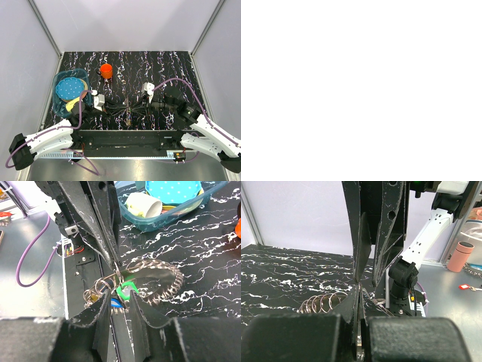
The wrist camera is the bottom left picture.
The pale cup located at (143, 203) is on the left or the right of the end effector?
right
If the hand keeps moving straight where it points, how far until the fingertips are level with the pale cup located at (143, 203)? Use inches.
15.4 inches
